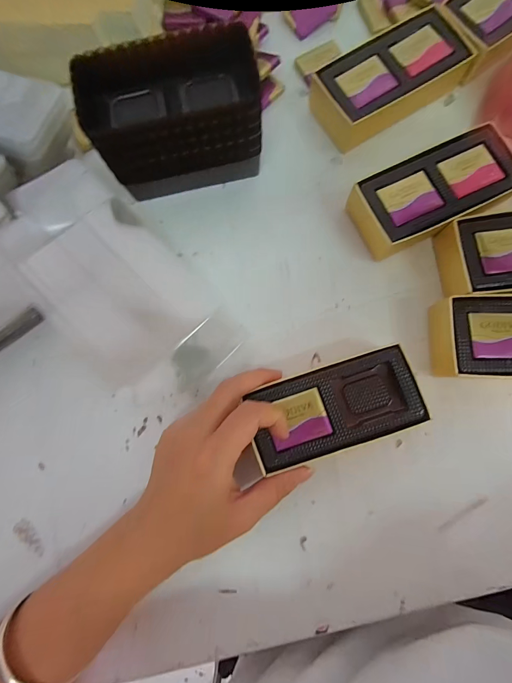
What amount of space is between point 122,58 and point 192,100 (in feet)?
0.159

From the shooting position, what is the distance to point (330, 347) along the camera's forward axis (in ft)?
0.807

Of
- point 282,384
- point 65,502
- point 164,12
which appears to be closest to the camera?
point 282,384

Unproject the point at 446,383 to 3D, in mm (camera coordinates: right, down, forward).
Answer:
(143, 32, 236)

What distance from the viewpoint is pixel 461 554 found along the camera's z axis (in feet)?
0.719

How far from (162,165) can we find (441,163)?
8.05 inches

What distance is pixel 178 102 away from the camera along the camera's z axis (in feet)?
0.699

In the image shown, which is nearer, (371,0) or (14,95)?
(14,95)

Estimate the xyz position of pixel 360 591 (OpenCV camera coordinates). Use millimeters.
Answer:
(73, 174, 220)

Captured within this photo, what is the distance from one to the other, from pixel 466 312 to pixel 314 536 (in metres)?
0.190

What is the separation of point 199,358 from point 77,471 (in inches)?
5.01

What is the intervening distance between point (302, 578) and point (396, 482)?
0.095 m

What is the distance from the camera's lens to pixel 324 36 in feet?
0.924

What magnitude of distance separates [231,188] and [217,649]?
1.129 ft

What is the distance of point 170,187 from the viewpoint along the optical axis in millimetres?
249

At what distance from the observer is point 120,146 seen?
0.686ft

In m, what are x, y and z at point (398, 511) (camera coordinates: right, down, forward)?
(0.102, 0.122, 0.226)

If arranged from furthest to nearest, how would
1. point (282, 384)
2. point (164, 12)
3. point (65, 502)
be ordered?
point (164, 12), point (65, 502), point (282, 384)

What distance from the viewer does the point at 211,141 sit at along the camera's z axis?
0.218 metres

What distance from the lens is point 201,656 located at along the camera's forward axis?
21.6 cm

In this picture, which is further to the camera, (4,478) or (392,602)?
(4,478)

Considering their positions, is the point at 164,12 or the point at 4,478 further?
the point at 164,12

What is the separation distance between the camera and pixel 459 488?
0.743ft
